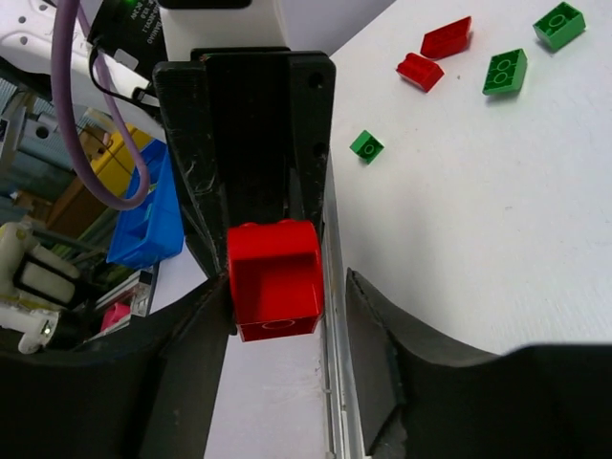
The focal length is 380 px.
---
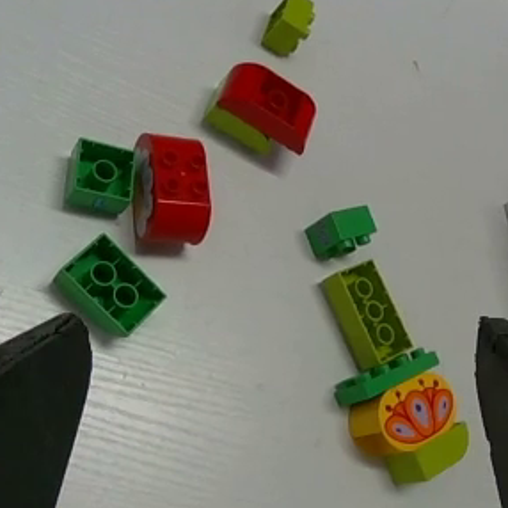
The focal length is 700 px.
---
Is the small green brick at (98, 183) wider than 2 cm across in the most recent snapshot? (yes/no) yes
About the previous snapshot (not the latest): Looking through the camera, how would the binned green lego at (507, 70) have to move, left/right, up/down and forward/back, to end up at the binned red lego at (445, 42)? left by 3.6 cm, up by 7.2 cm and forward by 8.1 cm
